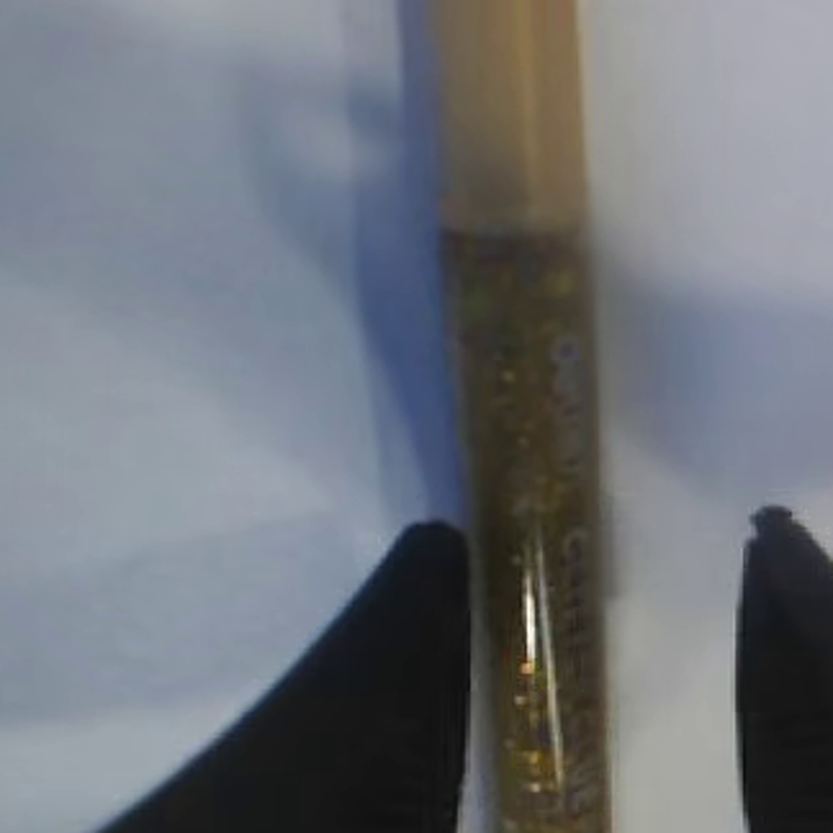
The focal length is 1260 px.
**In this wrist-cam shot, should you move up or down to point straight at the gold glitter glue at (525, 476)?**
up

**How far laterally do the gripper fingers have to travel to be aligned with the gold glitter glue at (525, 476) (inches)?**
0.3 in left

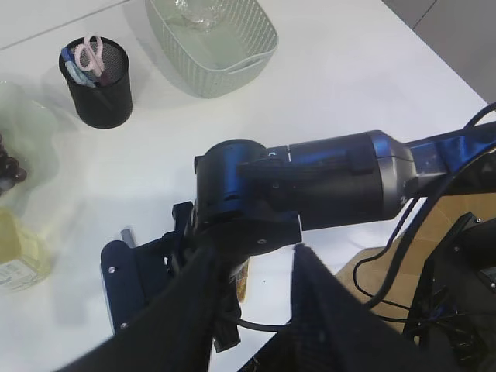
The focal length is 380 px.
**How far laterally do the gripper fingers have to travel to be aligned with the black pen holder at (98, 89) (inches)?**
7.6 in left

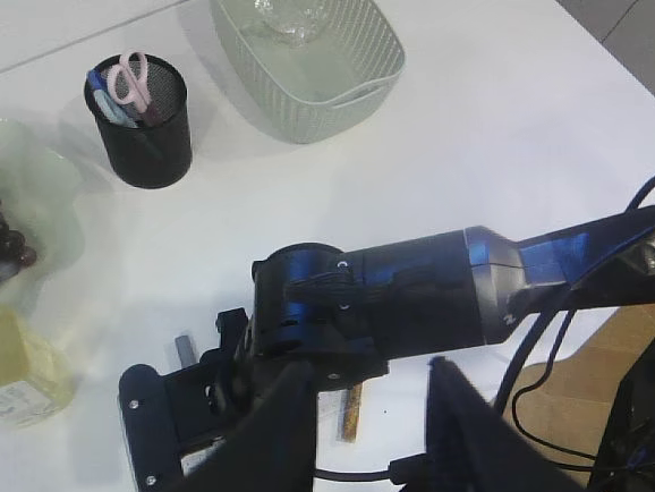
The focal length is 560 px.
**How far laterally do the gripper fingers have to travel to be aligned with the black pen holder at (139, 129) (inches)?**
7.7 in left

